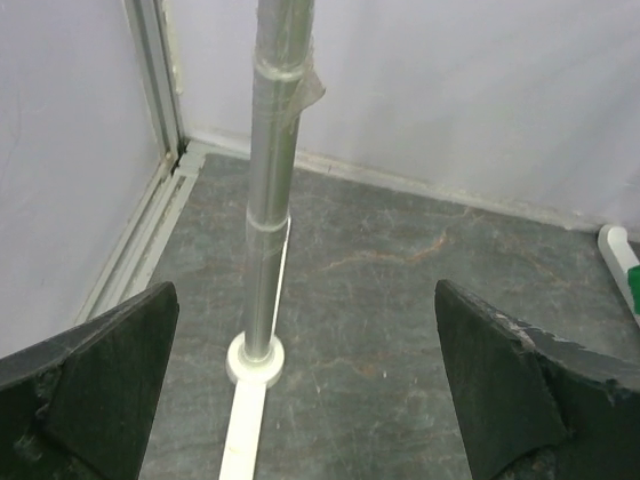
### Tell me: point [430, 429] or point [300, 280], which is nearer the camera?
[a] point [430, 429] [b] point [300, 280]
a

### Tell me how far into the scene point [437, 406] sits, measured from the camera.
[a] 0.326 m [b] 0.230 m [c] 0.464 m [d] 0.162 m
c

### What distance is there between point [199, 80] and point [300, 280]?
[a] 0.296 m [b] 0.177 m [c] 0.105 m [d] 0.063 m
a

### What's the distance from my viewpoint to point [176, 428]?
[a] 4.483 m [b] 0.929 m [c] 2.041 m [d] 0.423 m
d

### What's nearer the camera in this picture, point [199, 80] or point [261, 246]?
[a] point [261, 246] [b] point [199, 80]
a

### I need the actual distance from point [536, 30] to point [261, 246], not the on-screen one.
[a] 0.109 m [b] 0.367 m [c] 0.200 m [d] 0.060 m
b

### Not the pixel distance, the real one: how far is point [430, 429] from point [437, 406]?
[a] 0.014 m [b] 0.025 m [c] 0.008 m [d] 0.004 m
b

